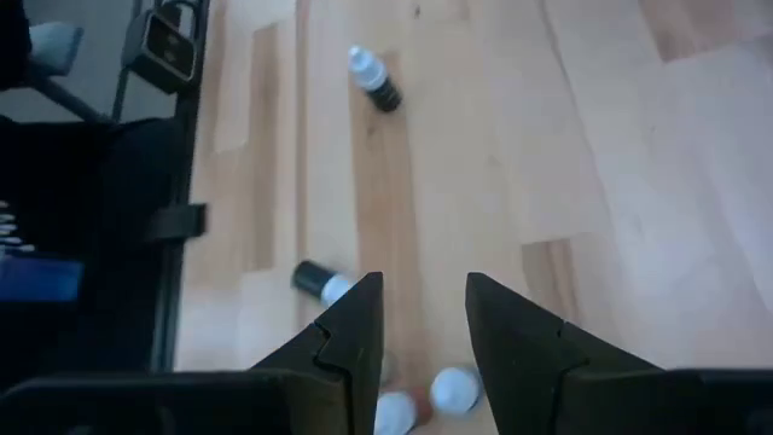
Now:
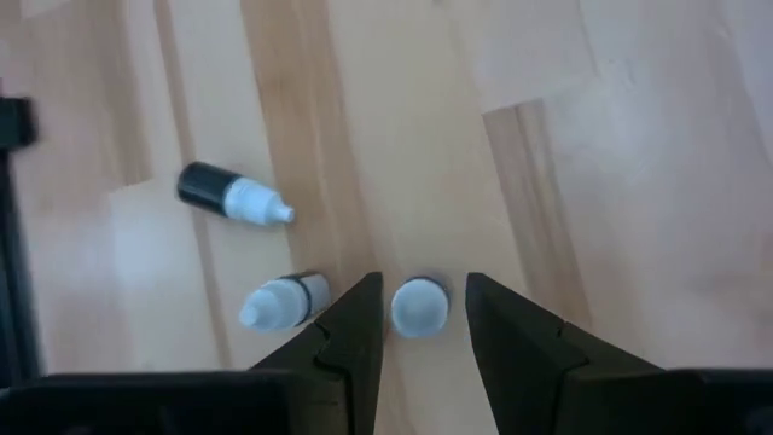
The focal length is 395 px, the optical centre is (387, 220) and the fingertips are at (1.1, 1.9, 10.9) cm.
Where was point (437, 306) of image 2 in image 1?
[470, 390]
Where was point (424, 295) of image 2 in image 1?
[459, 381]
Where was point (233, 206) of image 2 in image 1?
[327, 294]
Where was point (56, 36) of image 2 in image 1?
[231, 166]
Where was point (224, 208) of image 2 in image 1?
[321, 295]
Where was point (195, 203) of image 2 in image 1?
[301, 289]
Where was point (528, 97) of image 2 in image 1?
[558, 236]
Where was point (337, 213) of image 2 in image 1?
[402, 309]
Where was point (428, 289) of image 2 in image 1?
[464, 377]
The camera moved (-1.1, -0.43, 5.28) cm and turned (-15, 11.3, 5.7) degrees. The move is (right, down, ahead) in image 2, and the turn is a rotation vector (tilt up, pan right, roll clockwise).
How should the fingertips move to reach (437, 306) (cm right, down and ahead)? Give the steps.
Same point in image 1: (470, 390)
Lens distortion: small
Without the rotation = (470, 390) rotated by (15, -11.3, -5.7) degrees = (398, 271)
Parallax in x = 398 - 437 = -39 px
Pixels from centre = 398 - 387 = 11 px
Depth = (focal length · move right - pixels from centre · move ahead) / parallax = (395 · (-1.1) - 11 · 5.28) / (-39) = (-434.5 - 58.08) / (-39) = -492.58 / (-39) = 12.6 cm
Right of the camera = (x - centre x) · depth / focal length = (437 - 387) · 12.6 / 395 = 1.6 cm
Down from the camera = (y - centre y) · depth / focal length = (306 - 220) · 12.6 / 395 = 2.7 cm
Offset = (right, down, depth) - fingertips = (1.6, 2.7, 12.6) - (1.1, 1.9, 10.9) = (0.5, 0.8, 1.7) cm
If I closed now, would that point be between the fingertips? maybe
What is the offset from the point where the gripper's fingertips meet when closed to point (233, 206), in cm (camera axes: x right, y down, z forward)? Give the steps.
Same point in image 1: (327, 294)
Lens distortion: small, but there's too little parallax to triangulate reliably
Estimated depth ≈ 15.4 cm
Right of the camera = (x - centre x) · depth / focal length = (233 - 387) · 15.4 / 395 = -6.0 cm
Down from the camera = (y - centre y) · depth / focal length = (206 - 220) · 15.4 / 395 = -0.5 cm
Offset = (right, down, depth) - fingertips = (-6.0, -0.5, 15.4) - (1.1, 1.9, 10.9) = (-7.1, -2.4, 4.5) cm
If I closed now, would that point be between the fingertips? no
